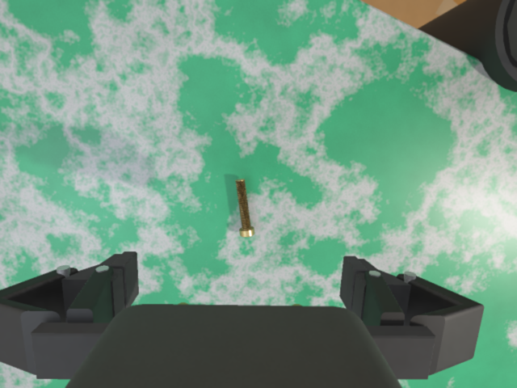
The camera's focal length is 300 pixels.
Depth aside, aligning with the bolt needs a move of 0.1 cm to the right and 0.6 cm up.
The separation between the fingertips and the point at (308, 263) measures 12.8 cm.
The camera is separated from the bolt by 24.1 cm.
